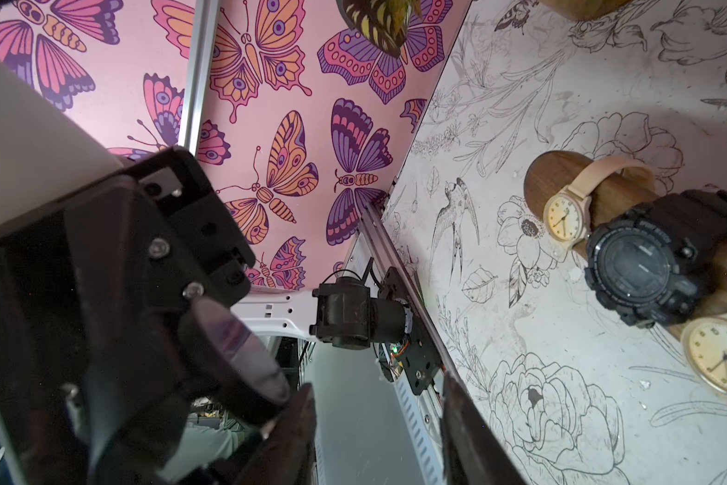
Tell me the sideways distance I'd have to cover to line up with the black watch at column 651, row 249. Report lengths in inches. Close to 5.2 in right.
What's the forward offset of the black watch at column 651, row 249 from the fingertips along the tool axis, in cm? Around 6.9 cm forward.
